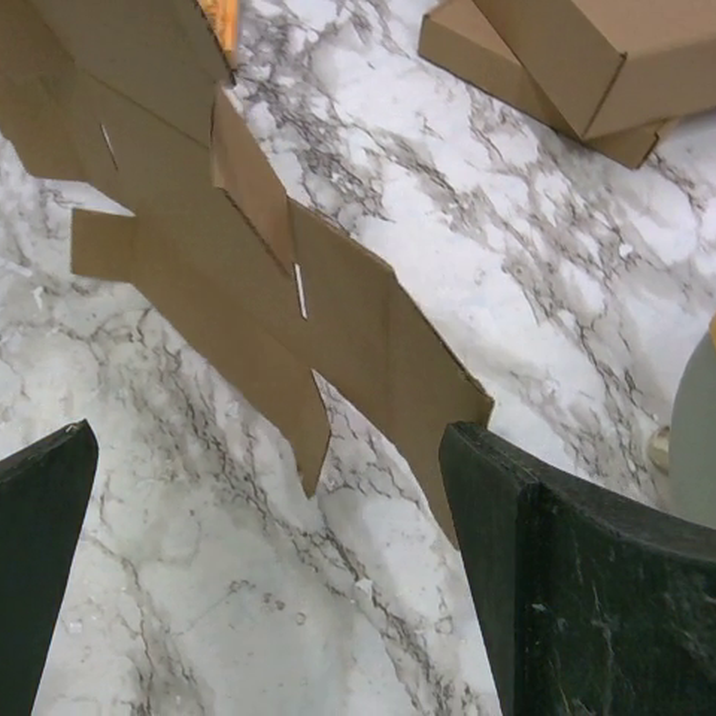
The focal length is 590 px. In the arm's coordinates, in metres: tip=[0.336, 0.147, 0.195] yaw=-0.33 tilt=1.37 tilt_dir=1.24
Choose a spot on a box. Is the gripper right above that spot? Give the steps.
Box: at (621, 66)
Going straight down, the gripper lands at: (279, 558)
Gap right in the picture ≈ 0.204 m
Gap up in the picture ≈ 0.259 m
Picture right, in the arm's axes = (cos(yaw), sin(yaw)) = (cos(-0.33), sin(-0.33)) = (0.946, -0.324)
Picture up, in the arm's axes = (-sin(yaw), cos(yaw)) = (0.324, 0.946)
Move = gap right · picture right + gap up · picture up = 0.204 · (0.946, -0.324) + 0.259 · (0.324, 0.946) = (0.277, 0.179) m
New position = tip + move = (0.336, 0.147) + (0.277, 0.179) = (0.613, 0.326) m
Length of the move = √(0.277² + 0.179²) = 0.330 m
Lined up (within 0.02 m)? 0.330 ≥ 0.02, so no
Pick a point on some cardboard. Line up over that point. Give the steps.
Cardboard: at (461, 44)
Going straight down, the gripper lands at: (279, 558)
Gap right in the picture ≈ 0.142 m
Gap up in the picture ≈ 0.374 m
Picture right, in the arm's axes = (cos(yaw), sin(yaw)) = (cos(-0.33), sin(-0.33)) = (0.946, -0.324)
Picture up, in the arm's axes = (-sin(yaw), cos(yaw)) = (0.324, 0.946)
Move = gap right · picture right + gap up · picture up = 0.142 · (0.946, -0.324) + 0.374 · (0.324, 0.946) = (0.256, 0.308) m
New position = tip + move = (0.336, 0.147) + (0.256, 0.308) = (0.592, 0.455) m
Length of the move = √(0.256² + 0.308²) = 0.400 m
Lined up to begin with (within 0.02 m)? 0.400 ≥ 0.02, so no
